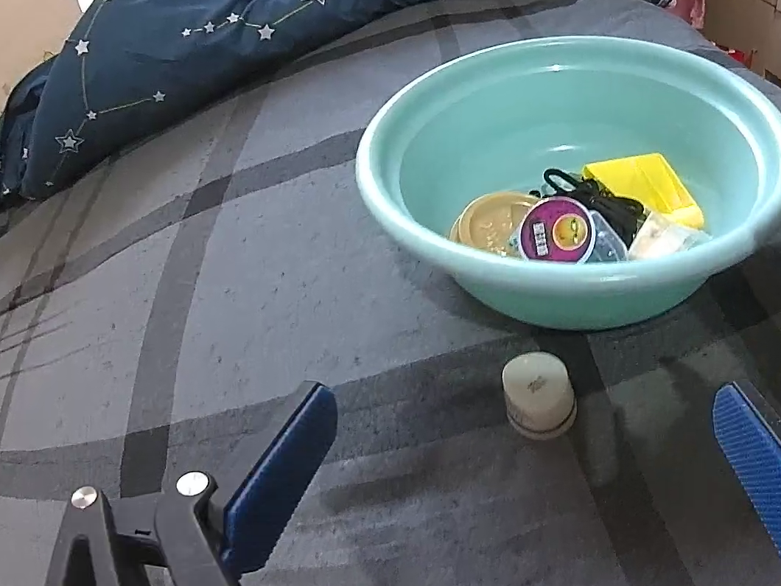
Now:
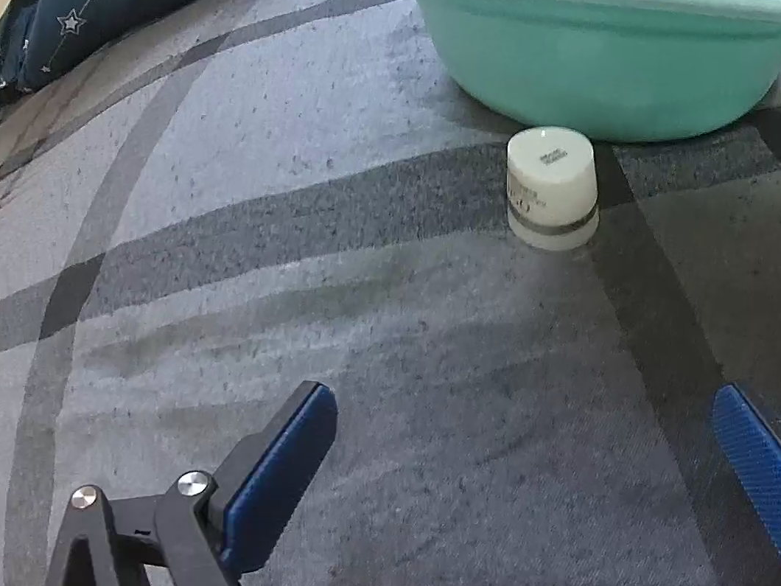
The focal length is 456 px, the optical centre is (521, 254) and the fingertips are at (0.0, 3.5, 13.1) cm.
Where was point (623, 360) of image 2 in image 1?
[595, 524]
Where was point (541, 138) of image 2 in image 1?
[527, 367]
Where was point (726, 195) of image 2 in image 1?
[680, 373]
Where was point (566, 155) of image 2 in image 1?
[547, 383]
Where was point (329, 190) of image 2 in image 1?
[363, 389]
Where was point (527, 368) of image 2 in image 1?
[529, 536]
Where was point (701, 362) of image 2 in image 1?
[650, 522]
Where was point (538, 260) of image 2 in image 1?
[533, 453]
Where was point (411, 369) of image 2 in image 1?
[451, 537]
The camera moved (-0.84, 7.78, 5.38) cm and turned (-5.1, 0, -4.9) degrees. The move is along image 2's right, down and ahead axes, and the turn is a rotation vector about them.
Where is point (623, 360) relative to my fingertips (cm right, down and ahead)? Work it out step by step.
Match in image 1: (595, 524)
Lens distortion: too large to triangulate
Depth by eye ≈ 14.1 cm
Right of the camera ≈ 3.3 cm
Down from the camera ≈ 3.4 cm
From the fingertips = (right, down, depth) − fingertips = (3.3, 3.4, 14.1) − (0.0, 3.5, 13.1) = (3.3, -0.1, 1.0) cm
Between the fingers? maybe
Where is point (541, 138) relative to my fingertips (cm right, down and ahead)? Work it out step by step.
Match in image 1: (527, 367)
Lens distortion: small
With the camera's turn undone = (527, 367) rotated by (5.1, 0, 4.9) degrees = (519, 325)
Disparity in y = 325 − 138 = 187 px
Pixels from centre = 325 − 254 = 71 px
Depth = (focal length × move down − pixels from centre × move ahead) ÷ disparity = (456 × 7.78 − 71 × 5.38) ÷ 187 = (3547.68 − 381.98) ÷ 187 = 3165.7 ÷ 187 = 16.9 cm
Right of the camera = (x − centre x) × depth ÷ focal length = (541 − 521) × 16.9 ÷ 456 = 0.7 cm
Down from the camera = (y − centre y) × depth ÷ focal length = (138 − 254) × 16.9 ÷ 456 = -4.3 cm
From the fingertips = (right, down, depth) − fingertips = (0.7, -4.3, 16.9) − (0.0, 3.5, 13.1) = (0.7, -7.8, 3.8) cm
Between the fingers? no
